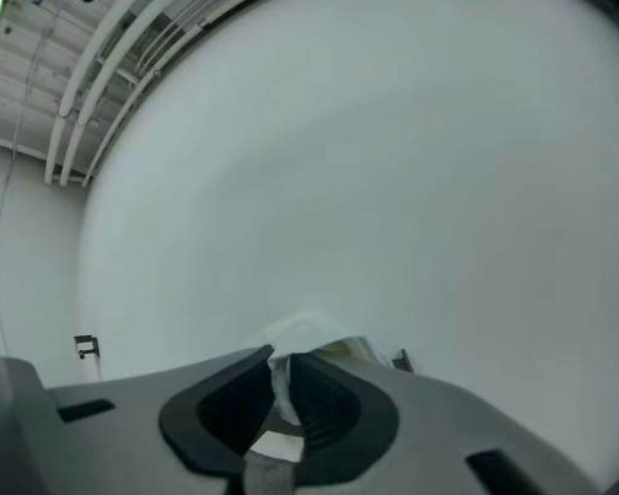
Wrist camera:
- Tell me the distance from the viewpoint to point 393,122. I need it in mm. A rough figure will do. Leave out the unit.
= 197
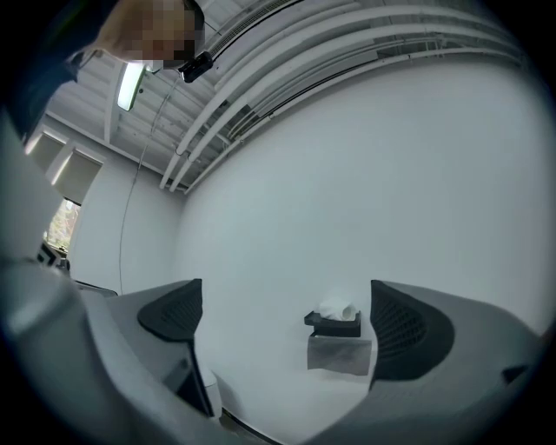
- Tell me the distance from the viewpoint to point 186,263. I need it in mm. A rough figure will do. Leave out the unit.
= 1212
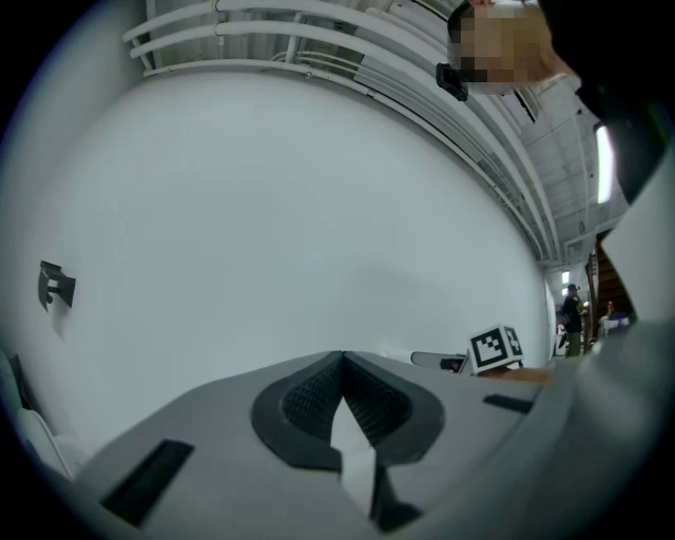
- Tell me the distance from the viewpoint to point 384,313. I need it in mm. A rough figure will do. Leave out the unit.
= 435
